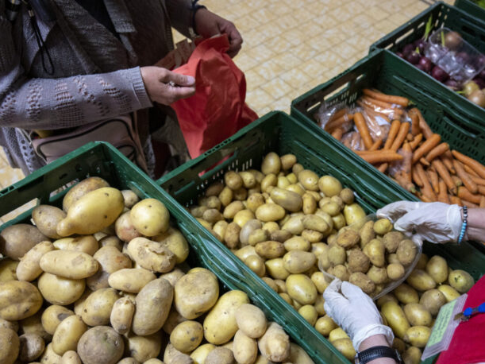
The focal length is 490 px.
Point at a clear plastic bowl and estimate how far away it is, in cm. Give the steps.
Pixel: (389, 282)
Opposite edges: (329, 245), (412, 269)
Size in the image = √((412 − 329)² + (269 − 245)²) = 86 px
Actual size ≈ 13.5 cm
Distance = focal length × actual size ÷ size in the image = 490 × 13.5 ÷ 86 = 76.9 cm
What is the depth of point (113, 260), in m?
0.68
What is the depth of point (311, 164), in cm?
95.6
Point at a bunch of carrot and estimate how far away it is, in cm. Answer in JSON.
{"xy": [424, 157], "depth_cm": 108.3}
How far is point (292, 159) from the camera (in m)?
0.96
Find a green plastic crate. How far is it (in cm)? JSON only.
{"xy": [312, 160], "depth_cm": 94.4}
